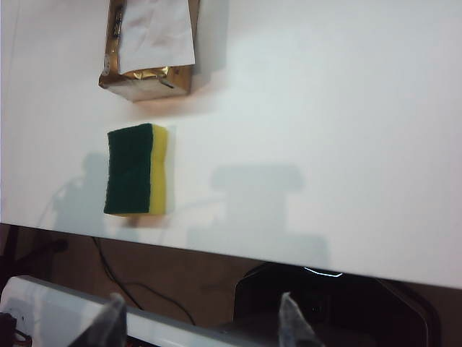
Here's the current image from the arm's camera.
### The sponge — how wide is it in reality?
7.3 centimetres.

### From where this photo was taken, how far away is the sponge?
37.1 centimetres.

